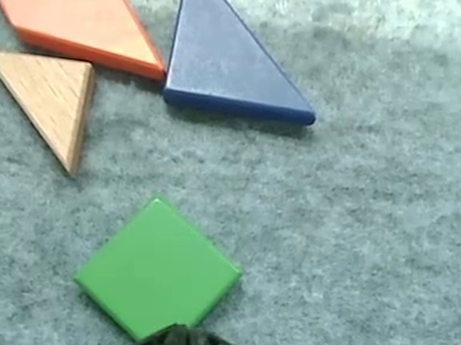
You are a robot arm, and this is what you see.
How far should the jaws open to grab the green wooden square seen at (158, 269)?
35 mm.
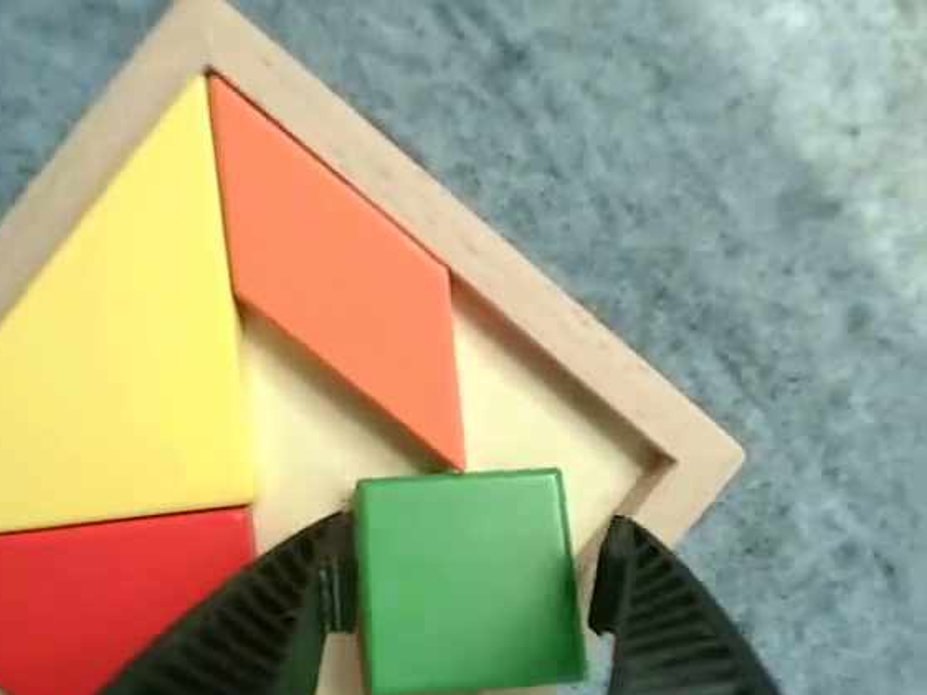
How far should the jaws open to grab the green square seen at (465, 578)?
35 mm.
